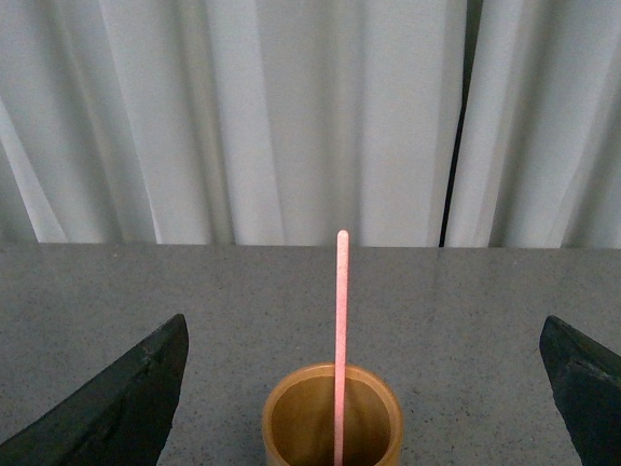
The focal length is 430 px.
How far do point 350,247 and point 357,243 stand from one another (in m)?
0.025

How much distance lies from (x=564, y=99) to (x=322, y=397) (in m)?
0.491

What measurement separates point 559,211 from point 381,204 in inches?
10.13

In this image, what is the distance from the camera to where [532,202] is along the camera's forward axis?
61.8cm

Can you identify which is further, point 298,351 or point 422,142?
point 422,142

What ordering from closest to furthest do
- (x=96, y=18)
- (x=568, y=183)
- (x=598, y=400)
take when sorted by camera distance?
(x=598, y=400)
(x=96, y=18)
(x=568, y=183)

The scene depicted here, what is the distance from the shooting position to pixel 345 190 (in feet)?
2.106

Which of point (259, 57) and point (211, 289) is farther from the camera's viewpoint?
point (211, 289)

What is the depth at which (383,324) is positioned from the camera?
1.658ft

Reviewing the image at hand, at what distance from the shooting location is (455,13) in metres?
0.481

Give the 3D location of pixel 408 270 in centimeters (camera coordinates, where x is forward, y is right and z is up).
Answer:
(59.9, 13.7, -5.2)

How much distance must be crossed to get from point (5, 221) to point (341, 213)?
54.9 centimetres

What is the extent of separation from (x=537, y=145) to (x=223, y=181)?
0.454 m

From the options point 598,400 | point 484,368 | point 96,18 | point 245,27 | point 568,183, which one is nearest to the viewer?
point 598,400

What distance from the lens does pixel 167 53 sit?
1.713 feet

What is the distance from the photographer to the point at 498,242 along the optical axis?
681mm

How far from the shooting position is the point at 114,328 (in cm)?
51.4

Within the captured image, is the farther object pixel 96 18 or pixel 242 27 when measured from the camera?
pixel 96 18

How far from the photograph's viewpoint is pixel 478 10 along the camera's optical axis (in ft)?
1.692

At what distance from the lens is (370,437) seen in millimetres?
284

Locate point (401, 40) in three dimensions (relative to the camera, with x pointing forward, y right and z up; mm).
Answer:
(494, 106, 224)

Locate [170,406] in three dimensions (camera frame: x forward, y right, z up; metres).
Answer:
(0.092, -0.030, -0.037)

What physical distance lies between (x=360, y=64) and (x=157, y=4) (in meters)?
0.247
